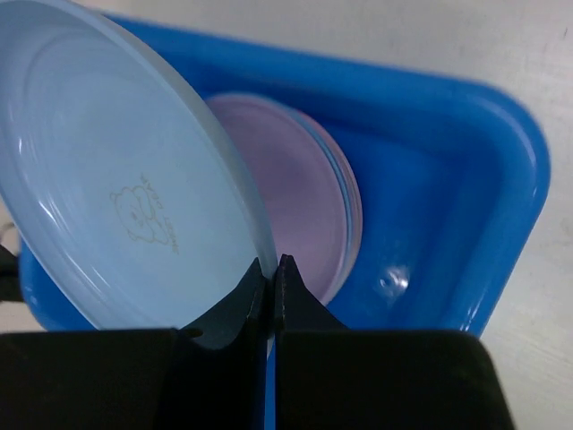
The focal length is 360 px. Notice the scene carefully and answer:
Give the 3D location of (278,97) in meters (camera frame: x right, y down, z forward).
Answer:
(-0.007, -0.087, 0.254)

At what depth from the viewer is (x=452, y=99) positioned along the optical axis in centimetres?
15.1

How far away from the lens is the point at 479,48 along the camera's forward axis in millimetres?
245

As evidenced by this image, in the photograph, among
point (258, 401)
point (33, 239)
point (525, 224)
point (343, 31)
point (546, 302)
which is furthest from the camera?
point (343, 31)

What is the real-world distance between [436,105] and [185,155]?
0.112m

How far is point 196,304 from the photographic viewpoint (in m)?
0.192

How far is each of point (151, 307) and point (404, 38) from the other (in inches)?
10.27

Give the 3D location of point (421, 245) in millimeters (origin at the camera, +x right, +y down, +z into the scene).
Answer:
(105, 22, 279)

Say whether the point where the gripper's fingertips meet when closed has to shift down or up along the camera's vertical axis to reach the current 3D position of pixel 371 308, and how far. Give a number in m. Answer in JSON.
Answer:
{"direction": "down", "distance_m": 0.062}

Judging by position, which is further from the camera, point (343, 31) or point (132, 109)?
point (343, 31)

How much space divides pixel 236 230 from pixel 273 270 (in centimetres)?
3.7

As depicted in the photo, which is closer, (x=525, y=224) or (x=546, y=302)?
(x=525, y=224)

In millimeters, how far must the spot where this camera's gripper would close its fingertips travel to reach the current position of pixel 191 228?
51

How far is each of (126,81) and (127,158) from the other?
42 millimetres

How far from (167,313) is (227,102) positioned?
162mm

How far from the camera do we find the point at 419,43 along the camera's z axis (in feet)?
0.858

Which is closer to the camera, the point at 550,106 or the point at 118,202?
the point at 118,202

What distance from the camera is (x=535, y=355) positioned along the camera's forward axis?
0.867ft

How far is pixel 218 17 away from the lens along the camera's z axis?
1.110 feet

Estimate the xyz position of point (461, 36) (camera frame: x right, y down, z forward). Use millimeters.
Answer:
(123, -128, 248)

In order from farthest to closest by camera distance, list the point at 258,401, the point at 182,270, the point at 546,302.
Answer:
the point at 546,302, the point at 182,270, the point at 258,401

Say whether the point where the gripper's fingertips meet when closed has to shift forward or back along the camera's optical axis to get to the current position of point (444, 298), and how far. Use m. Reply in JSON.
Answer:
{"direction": "forward", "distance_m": 0.037}

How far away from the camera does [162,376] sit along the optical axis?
3.1cm

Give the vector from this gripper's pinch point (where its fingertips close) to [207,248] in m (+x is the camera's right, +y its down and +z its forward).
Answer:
(-0.034, -0.004, 0.022)

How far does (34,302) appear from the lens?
1.223 feet

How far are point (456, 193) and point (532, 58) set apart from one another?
100mm

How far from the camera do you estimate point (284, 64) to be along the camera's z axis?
18.3 centimetres
